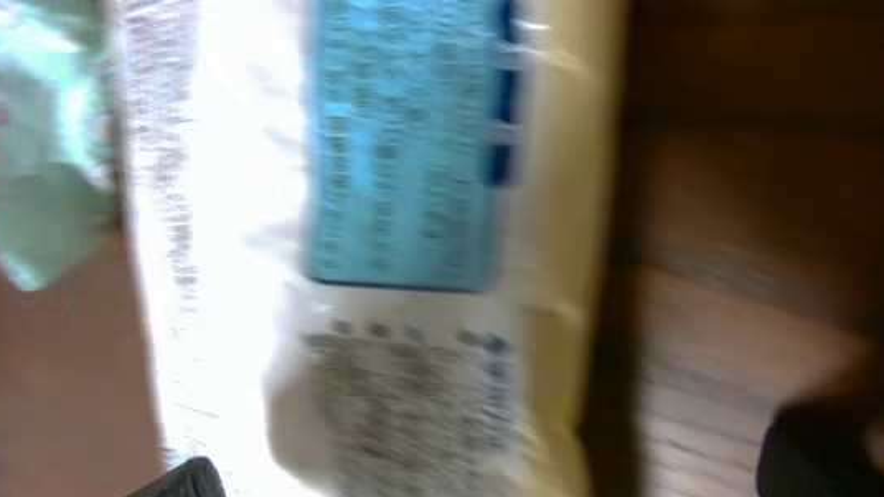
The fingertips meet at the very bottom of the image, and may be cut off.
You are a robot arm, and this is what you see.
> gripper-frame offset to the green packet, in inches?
Left 5.8 inches / up 1.3 inches / forward 4.0 inches.
